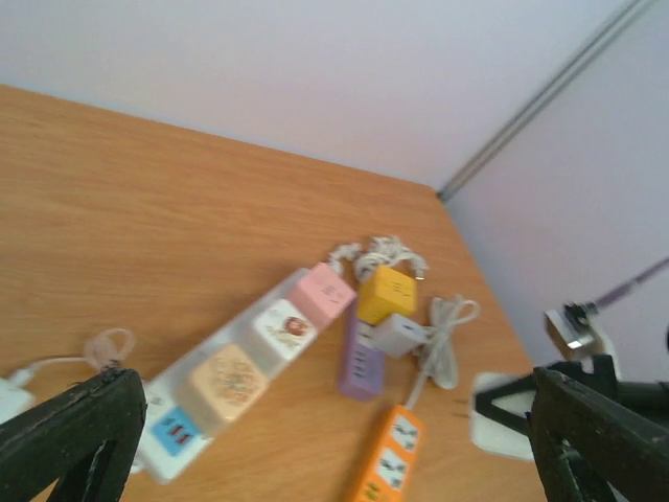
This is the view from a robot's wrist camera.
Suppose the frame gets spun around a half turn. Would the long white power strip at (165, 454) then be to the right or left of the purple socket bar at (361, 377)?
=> Right
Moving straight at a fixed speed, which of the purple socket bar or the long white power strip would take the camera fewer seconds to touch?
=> The long white power strip
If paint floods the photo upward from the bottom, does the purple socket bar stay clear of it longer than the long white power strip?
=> Yes
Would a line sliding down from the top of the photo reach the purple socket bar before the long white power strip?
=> Yes
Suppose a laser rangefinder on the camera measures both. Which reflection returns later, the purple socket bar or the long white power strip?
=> The purple socket bar
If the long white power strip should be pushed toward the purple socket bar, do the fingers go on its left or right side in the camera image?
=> Left
